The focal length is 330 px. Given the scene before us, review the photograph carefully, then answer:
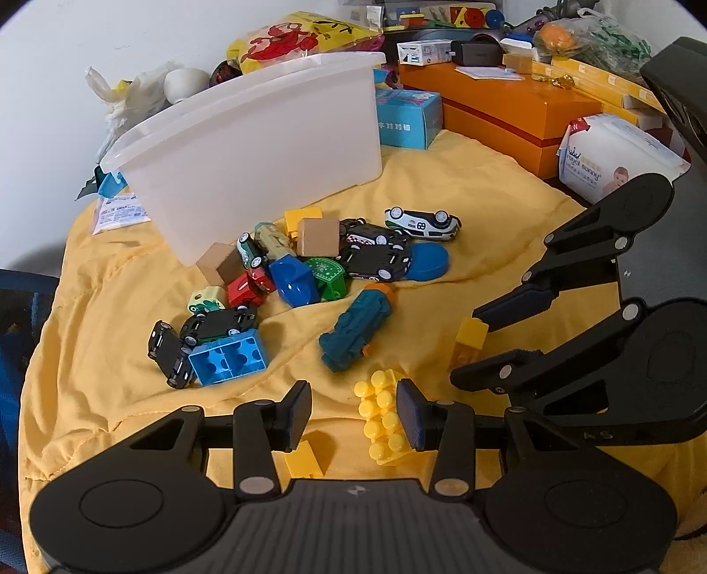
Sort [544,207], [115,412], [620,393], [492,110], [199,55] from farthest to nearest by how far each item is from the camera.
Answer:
1. [199,55]
2. [492,110]
3. [544,207]
4. [115,412]
5. [620,393]

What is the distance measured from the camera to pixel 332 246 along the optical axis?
9.87 inches

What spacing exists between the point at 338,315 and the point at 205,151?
176mm

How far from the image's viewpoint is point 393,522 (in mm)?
49

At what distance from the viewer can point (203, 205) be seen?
0.264 m

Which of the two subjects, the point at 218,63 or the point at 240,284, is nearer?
the point at 240,284

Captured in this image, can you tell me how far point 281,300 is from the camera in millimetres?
254

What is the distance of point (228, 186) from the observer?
26.5 cm

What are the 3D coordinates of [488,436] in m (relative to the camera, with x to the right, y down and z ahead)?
(0.042, 0.038, 0.092)

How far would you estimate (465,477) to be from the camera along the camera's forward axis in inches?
2.42

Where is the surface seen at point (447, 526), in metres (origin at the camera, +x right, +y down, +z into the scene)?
(0.017, 0.037, 0.047)

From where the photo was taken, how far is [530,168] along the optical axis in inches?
12.46

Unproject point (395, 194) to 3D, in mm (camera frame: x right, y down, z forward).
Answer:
(43, -121, 316)

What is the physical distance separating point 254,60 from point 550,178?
48.0cm

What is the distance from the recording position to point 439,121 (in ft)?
1.306

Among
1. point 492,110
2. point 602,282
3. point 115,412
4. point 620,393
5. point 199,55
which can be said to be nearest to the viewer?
point 620,393

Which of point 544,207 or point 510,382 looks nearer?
point 510,382

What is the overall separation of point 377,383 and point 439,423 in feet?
0.218

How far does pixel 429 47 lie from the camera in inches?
14.20

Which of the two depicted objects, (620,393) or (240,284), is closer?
(620,393)

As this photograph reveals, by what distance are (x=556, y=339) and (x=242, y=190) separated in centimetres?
28.2

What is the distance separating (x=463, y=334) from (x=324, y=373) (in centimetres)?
8.9

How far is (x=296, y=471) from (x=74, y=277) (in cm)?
37.2
